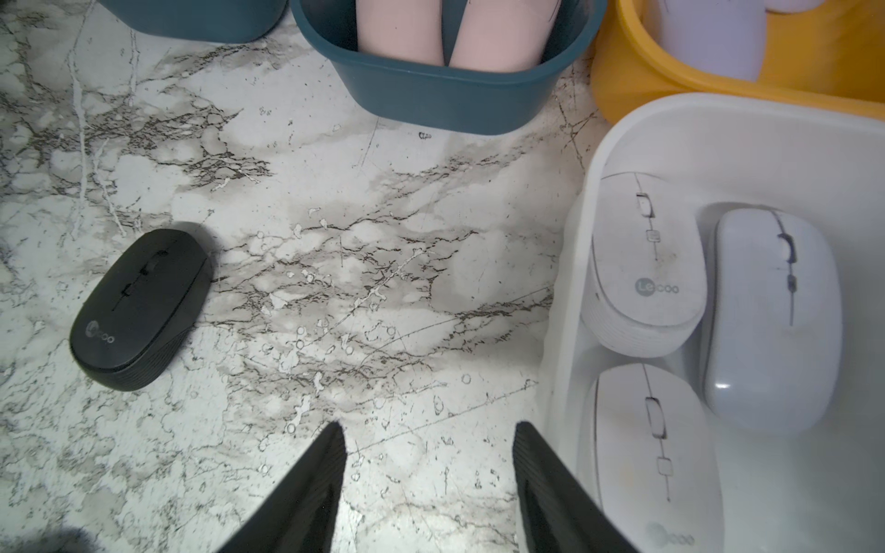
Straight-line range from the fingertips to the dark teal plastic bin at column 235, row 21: 28.7 centimetres.
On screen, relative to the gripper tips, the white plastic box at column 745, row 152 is higher.
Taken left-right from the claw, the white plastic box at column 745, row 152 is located 15.8 centimetres to the right.
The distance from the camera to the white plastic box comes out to 15.8 centimetres.
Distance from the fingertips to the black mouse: 19.9 centimetres.
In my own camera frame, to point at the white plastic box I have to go up.
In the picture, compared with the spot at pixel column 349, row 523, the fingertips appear higher.
